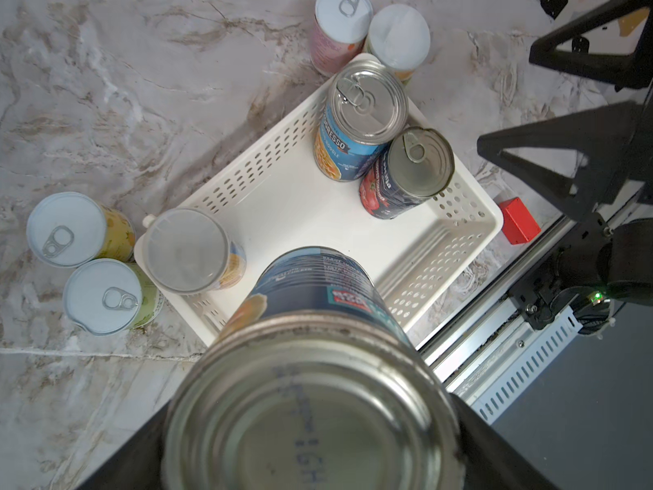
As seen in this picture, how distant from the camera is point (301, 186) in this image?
1.249ft

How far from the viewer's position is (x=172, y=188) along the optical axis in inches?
13.82

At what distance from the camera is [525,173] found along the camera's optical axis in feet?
0.649

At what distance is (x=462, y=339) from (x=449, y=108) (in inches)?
12.88

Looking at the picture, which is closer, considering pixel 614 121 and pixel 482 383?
pixel 614 121

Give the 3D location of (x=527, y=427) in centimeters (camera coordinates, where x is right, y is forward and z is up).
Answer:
(29.1, 40.7, -24.8)

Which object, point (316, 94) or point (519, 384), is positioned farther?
point (519, 384)

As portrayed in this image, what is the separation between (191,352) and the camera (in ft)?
1.092

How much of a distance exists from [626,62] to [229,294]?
1.330ft

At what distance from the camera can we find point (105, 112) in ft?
1.136

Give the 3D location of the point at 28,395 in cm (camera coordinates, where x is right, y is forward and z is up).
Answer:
(-34.8, 29.5, -16.4)

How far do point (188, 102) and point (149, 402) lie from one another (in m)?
0.364

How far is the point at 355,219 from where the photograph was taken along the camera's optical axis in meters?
0.390

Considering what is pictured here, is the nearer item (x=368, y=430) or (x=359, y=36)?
(x=368, y=430)

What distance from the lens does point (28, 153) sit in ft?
1.064

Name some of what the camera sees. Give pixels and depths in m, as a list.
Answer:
- yellow can (69,228): 0.271 m
- blue-labelled can (307,373): 0.066 m
- green can (107,297): 0.270 m

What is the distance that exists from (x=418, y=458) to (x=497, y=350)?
41.7cm

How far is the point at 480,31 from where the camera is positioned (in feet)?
1.536
